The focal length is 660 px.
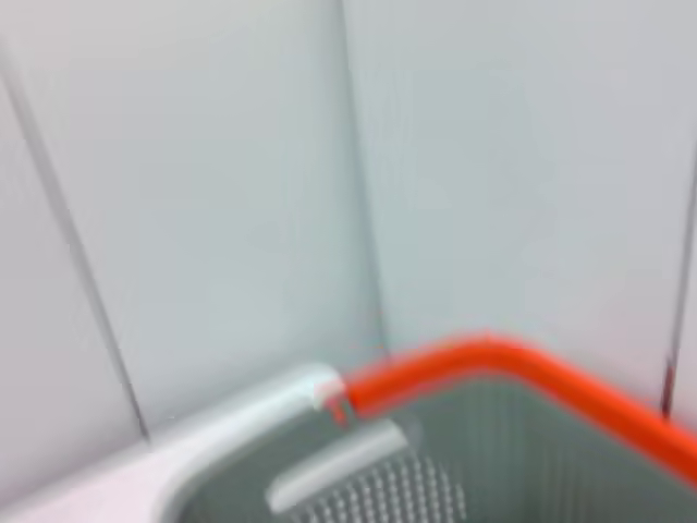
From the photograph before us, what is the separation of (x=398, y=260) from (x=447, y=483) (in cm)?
26.7

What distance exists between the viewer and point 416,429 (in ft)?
1.498

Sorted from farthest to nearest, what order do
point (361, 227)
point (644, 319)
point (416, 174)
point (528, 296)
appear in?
point (361, 227) > point (416, 174) > point (528, 296) > point (644, 319)

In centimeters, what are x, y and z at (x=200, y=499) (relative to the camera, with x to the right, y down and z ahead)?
(-8.7, 13.3, 37.4)

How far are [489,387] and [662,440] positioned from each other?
0.392ft

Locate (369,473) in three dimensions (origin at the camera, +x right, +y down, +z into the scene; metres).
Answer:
(0.010, 0.143, 0.453)

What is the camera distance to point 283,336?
2.553 feet

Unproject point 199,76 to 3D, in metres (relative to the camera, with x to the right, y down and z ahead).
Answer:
(-0.142, -0.171, 0.606)

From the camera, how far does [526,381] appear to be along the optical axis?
43.1 cm

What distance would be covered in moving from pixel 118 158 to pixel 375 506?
374 mm

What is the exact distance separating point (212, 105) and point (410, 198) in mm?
206

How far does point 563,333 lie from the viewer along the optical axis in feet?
1.580

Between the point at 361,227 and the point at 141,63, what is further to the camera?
the point at 361,227

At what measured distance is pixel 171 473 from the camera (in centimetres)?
64.1

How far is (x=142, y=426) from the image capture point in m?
0.723

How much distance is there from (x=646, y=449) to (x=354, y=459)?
182mm

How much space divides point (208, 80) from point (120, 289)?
22.1 centimetres

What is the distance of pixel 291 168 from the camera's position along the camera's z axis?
696mm

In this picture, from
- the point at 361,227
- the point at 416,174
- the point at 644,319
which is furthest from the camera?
the point at 361,227

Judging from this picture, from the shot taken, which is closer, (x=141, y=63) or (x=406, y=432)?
(x=406, y=432)

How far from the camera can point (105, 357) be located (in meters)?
0.673

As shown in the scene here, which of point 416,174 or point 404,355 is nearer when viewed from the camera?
point 416,174

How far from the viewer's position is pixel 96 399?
686mm
